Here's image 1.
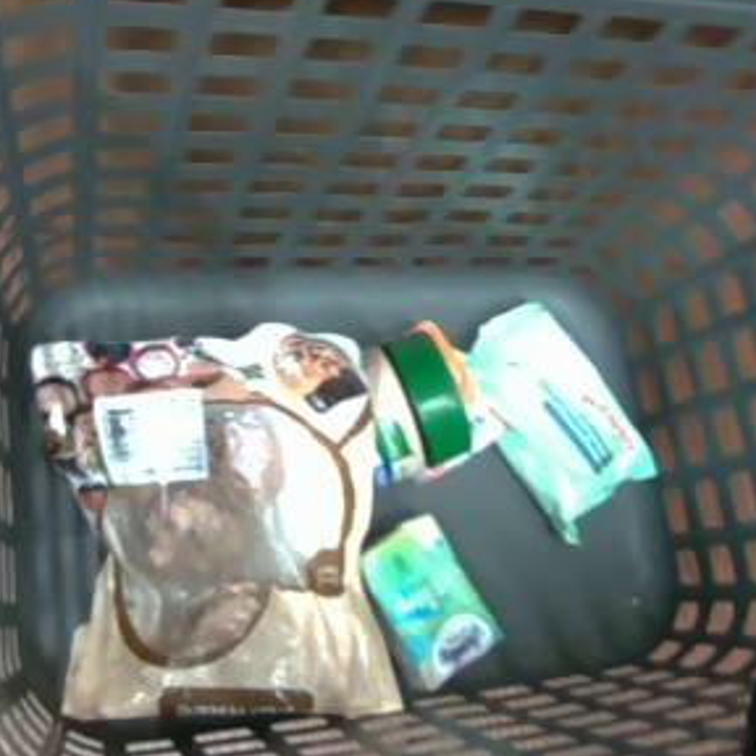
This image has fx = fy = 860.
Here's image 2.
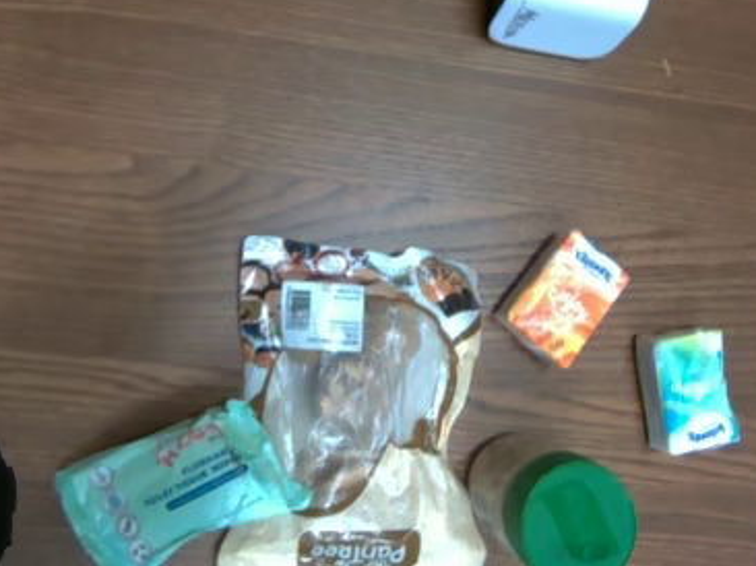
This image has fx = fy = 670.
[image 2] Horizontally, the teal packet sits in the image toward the left.
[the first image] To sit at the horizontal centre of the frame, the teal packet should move left.
